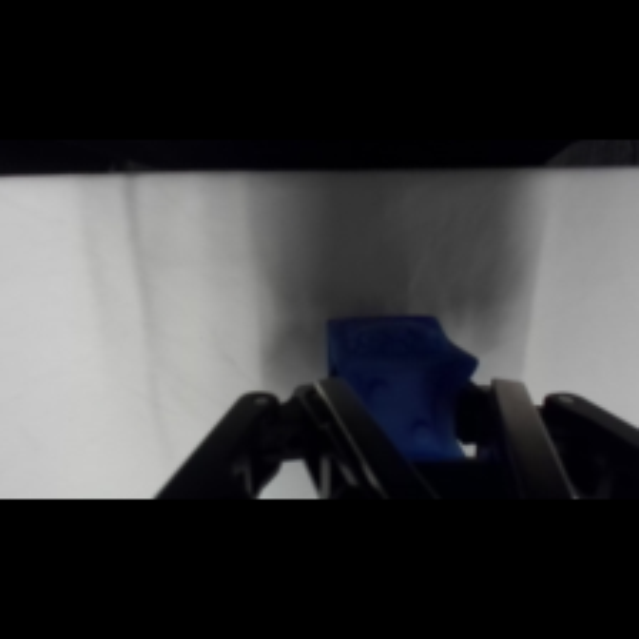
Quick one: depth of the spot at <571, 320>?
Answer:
Around 7.2 in.
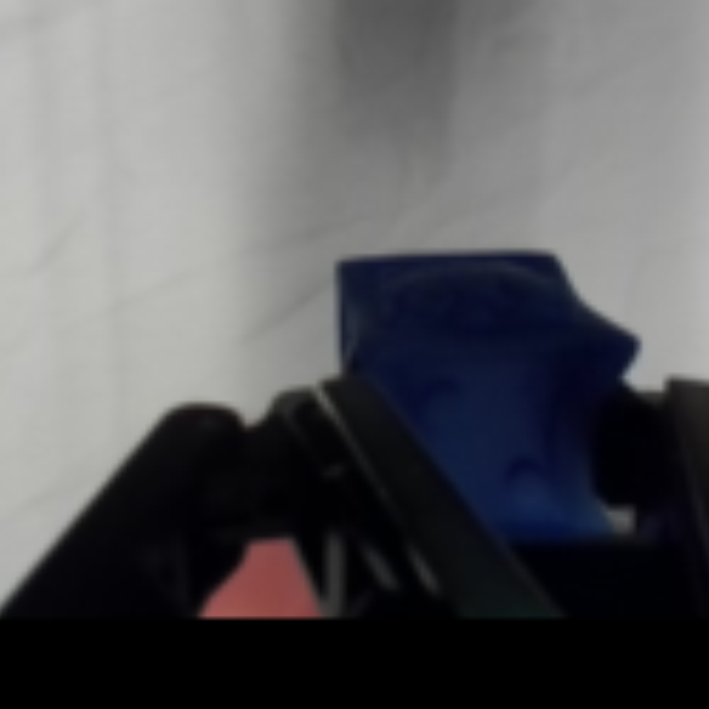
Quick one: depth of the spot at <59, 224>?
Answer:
Around 15.1 in.
